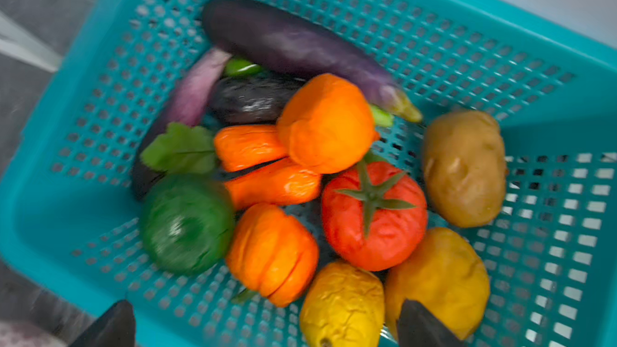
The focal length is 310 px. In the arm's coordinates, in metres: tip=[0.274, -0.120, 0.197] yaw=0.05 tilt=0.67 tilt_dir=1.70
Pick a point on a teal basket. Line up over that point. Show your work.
Teal basket: at (608, 124)
Spot straight below the gripper: (271, 259)
Gap right in the image ≈ 0.220 m
Gap up in the image ≈ 0.081 m
Image right, in the arm's axes = (cos(yaw), sin(yaw)) = (cos(0.05), sin(0.05)) = (0.999, 0.050)
Image up, in the arm's axes = (-sin(yaw), cos(yaw)) = (-0.050, 0.999)
Move = gap right × image right + gap up × image up = 0.220 × (0.999, 0.050) + 0.081 × (-0.050, 0.999) = (0.216, 0.092) m
New position = tip + move = (0.274, -0.120) + (0.216, 0.092) = (0.490, -0.028) m
Length of the move = √(0.216² + 0.092²) = 0.235 m
Already lined up (within 0.02 m)? 0.235 ≥ 0.02, so no
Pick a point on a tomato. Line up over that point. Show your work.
Tomato: at (372, 210)
Spot straight below the gripper: (271, 259)
Gap right in the image ≈ 0.069 m
Gap up in the image ≈ 0.030 m
Image right, in the arm's axes = (cos(yaw), sin(yaw)) = (cos(0.05), sin(0.05)) = (0.999, 0.050)
Image up, in the arm's axes = (-sin(yaw), cos(yaw)) = (-0.050, 0.999)
Move = gap right × image right + gap up × image up = 0.069 × (0.999, 0.050) + 0.030 × (-0.050, 0.999) = (0.067, 0.033) m
New position = tip + move = (0.274, -0.120) + (0.067, 0.033) = (0.341, -0.087) m
Length of the move = √(0.067² + 0.033²) = 0.075 m
Already lined up (within 0.02 m)? 0.075 ≥ 0.02, so no
